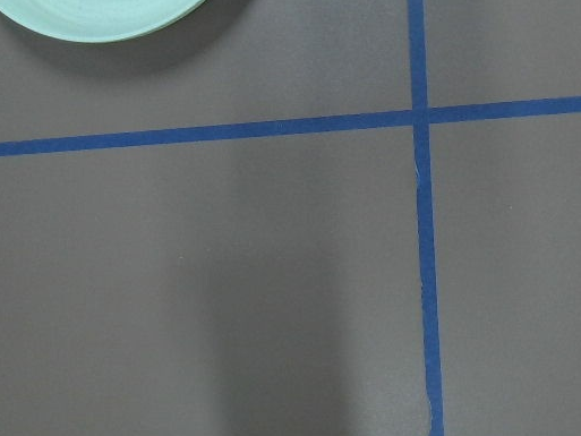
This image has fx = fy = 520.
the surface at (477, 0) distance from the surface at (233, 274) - 24cm
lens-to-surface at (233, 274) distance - 36cm
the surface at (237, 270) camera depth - 36cm
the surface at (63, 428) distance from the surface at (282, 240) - 21cm
